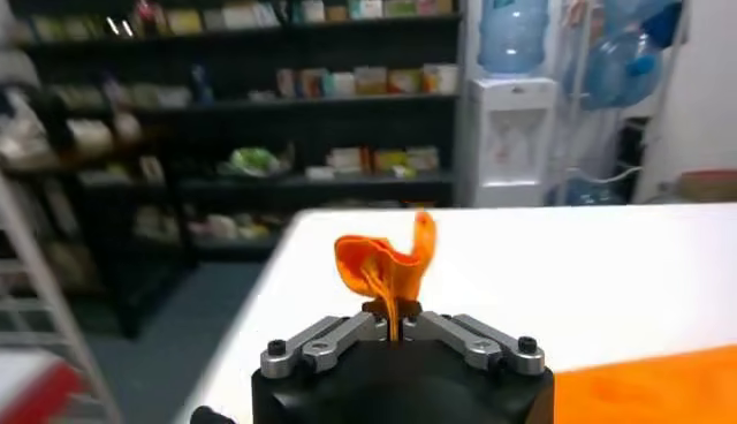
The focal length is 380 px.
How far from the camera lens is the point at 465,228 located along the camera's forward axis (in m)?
0.61

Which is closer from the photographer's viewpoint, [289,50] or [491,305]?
[491,305]

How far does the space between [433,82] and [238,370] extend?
1519 millimetres

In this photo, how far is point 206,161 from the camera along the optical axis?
6.493 feet

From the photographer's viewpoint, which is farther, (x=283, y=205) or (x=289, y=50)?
(x=283, y=205)

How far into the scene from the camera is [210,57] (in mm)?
1865

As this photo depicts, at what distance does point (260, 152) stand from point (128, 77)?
0.84 m

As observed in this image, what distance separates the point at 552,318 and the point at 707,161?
7.184ft

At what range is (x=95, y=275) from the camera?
159.1 centimetres

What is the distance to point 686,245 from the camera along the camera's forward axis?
1.722 ft

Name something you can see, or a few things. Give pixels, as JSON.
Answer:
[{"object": "pinched orange fabric", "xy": [386, 265]}]

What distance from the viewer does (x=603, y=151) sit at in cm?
193.4

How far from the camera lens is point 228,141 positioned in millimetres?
2015

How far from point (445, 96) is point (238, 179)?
1.05 meters

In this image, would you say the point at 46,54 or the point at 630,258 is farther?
the point at 46,54

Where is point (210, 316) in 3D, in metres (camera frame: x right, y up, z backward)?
(-0.696, -0.432, -1.618)

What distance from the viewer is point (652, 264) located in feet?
1.61

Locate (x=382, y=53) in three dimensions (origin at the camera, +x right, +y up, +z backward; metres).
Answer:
(0.052, 0.779, -1.819)
